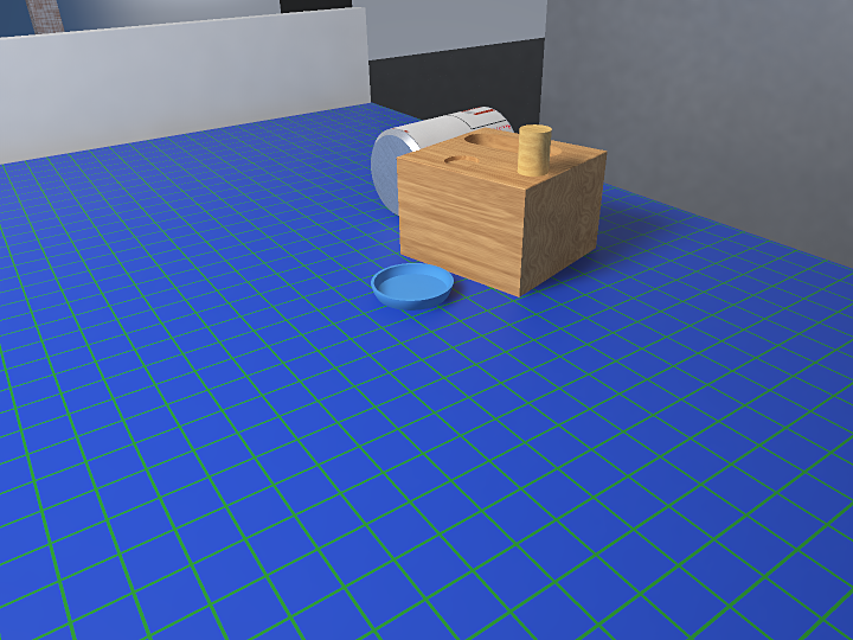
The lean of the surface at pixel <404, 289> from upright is 90°.
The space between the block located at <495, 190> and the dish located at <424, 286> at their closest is 1.2 centimetres.
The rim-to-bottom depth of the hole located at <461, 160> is 0.3 centimetres.
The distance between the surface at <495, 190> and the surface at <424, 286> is 8.0 centimetres.
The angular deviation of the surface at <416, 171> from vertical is 0°.
